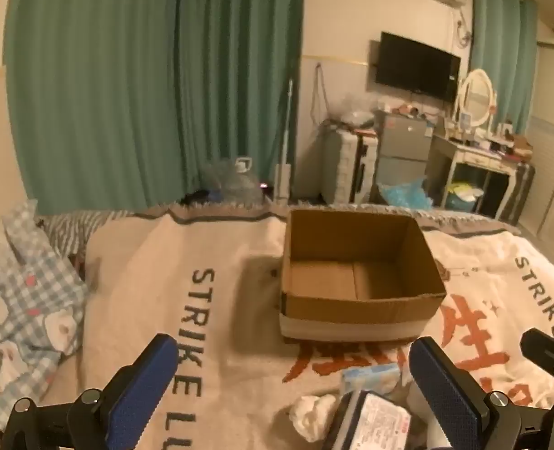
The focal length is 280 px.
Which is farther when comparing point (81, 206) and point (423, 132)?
point (423, 132)

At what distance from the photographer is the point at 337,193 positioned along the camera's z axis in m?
1.89

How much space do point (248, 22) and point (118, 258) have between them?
1.96 metres

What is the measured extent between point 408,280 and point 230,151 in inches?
77.81

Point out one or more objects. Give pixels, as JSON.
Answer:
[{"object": "checked quilt", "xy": [16, 312]}]

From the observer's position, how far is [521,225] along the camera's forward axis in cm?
193.0

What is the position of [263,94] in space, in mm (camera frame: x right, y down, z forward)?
(-114, -1015, 2003)

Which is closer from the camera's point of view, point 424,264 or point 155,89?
point 424,264

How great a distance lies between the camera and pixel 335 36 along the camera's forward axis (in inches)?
67.42

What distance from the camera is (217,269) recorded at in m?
0.48

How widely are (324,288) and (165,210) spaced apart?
1.303ft

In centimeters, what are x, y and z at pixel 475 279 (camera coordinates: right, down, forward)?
(41.2, 10.2, 47.0)

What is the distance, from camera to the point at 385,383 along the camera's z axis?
11.16 inches

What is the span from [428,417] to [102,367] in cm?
41.4

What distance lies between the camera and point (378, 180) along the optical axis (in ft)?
6.05

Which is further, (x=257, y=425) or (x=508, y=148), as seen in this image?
(x=508, y=148)

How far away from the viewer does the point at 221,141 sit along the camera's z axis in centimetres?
215.8

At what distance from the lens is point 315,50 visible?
5.826 feet
